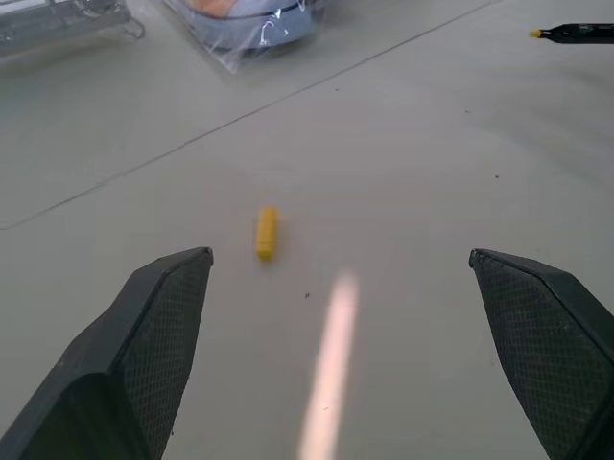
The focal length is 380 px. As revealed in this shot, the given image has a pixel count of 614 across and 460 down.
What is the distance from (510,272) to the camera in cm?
8.5

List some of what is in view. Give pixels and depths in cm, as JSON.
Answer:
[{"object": "cap", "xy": [265, 233], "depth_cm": 22.3}]

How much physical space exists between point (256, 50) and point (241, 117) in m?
0.129

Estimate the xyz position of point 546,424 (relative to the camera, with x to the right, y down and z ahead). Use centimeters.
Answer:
(4.5, 3.6, 7.1)

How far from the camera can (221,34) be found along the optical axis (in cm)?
39.1

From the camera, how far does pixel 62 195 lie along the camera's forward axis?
28.2 cm

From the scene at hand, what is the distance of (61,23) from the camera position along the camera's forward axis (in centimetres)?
40.5

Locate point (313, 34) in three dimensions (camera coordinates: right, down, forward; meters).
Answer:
(0.007, -0.227, 0.435)

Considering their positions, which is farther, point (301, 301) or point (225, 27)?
point (225, 27)

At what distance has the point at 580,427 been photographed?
62 millimetres

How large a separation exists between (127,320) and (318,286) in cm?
15.6

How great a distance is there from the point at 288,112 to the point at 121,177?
148 millimetres

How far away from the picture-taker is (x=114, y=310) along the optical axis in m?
0.066

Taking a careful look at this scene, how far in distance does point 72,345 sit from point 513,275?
0.284ft

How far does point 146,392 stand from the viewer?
0.063 m

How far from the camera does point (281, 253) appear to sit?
0.231 metres

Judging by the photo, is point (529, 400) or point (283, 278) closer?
point (529, 400)

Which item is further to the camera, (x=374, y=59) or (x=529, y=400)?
(x=374, y=59)
